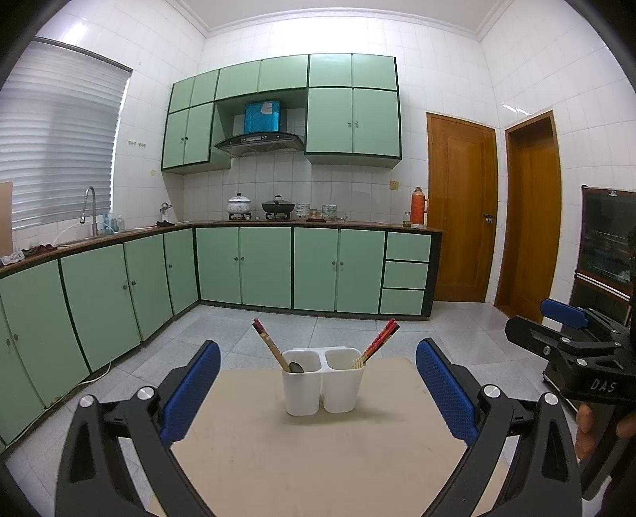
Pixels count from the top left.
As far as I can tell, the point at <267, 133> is 181 centimetres from the camera.
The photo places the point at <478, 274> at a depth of 232 centimetres.
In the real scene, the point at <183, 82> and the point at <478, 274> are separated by 391 centimetres, point to point.
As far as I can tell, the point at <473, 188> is 210 centimetres from the camera.
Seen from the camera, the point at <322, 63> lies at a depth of 159 centimetres.
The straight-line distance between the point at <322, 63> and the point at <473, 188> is 195 centimetres.
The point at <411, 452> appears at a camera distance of 32 centimetres.
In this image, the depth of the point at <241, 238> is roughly 198 centimetres.
